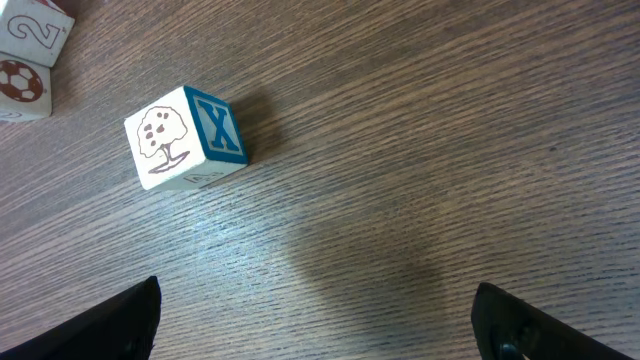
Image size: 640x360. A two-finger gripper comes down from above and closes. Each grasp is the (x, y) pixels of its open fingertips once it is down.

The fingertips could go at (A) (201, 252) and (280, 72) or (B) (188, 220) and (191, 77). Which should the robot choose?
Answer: B

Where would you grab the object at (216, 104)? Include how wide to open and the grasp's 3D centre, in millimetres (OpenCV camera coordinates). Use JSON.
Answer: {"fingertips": [[167, 229], [241, 56]], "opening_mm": 83, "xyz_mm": [-49, -14, 140]}

